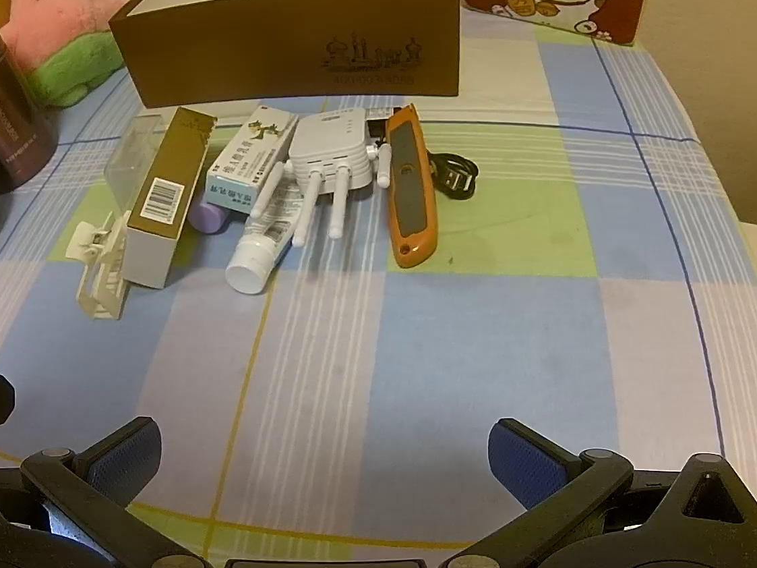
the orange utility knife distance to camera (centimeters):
33
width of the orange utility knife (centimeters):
3
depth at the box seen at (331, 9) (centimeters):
39
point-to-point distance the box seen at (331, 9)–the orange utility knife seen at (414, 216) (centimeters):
21
